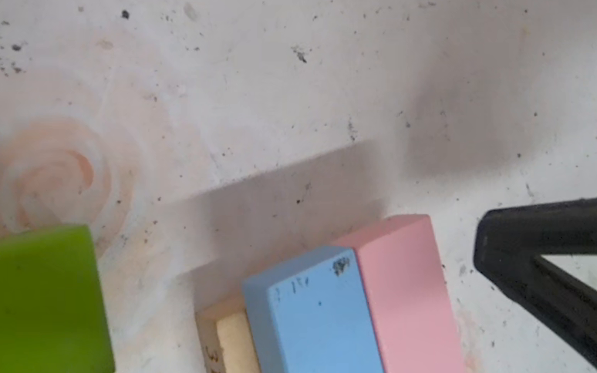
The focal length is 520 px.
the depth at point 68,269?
4.0in
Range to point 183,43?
5.8in
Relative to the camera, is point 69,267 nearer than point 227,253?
Yes
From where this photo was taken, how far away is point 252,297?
5.2in
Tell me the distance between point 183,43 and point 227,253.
2.3in
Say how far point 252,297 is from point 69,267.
1.8in
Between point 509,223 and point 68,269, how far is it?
4.6in
